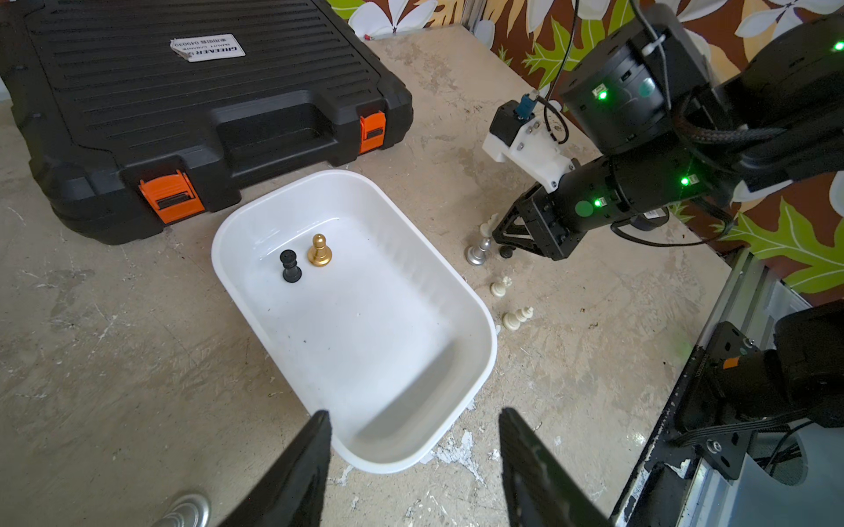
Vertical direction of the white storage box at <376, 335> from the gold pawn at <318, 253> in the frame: down
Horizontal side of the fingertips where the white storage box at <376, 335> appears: left
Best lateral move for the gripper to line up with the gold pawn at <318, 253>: left.
